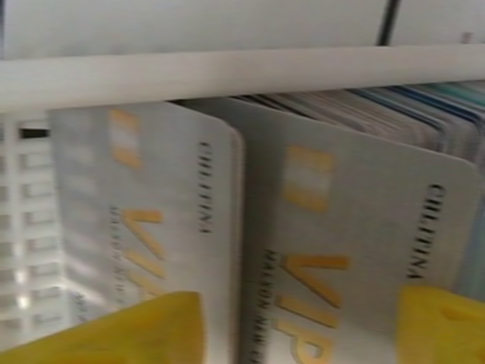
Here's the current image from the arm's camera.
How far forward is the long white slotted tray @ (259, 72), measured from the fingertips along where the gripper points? 2.0 cm ahead.
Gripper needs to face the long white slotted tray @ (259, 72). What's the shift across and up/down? 0.7 cm left and 3.7 cm up should do it.
